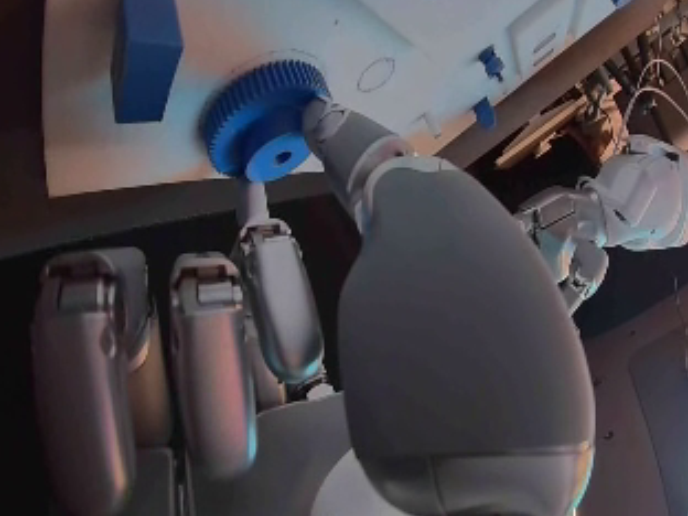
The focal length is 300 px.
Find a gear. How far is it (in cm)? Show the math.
Location: (267, 122)
Endpoints: (244, 73), (291, 168)
Apparent size = √((291 - 244)² + (168 - 73)²) = 106 px
True size ≈ 4.6 cm
Distance = focal length × true size / apparent size = 300 × 4.6 / 106 = 13.0 cm
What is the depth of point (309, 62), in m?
0.118
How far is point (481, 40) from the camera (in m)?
0.168
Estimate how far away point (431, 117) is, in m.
0.234
